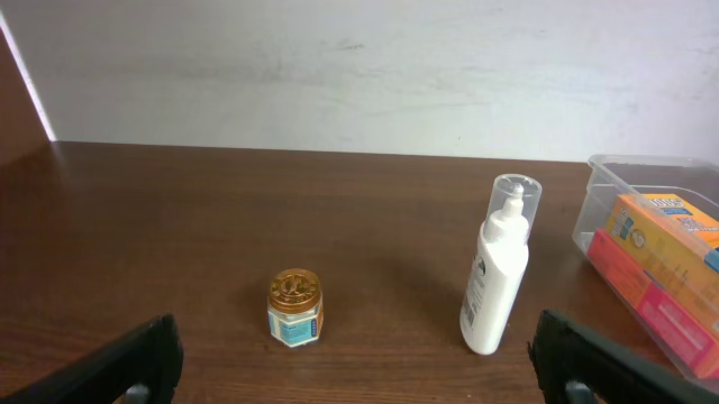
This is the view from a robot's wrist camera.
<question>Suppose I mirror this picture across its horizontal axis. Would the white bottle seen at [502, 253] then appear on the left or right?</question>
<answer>right</answer>
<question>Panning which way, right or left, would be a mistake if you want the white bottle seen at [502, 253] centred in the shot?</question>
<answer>left</answer>
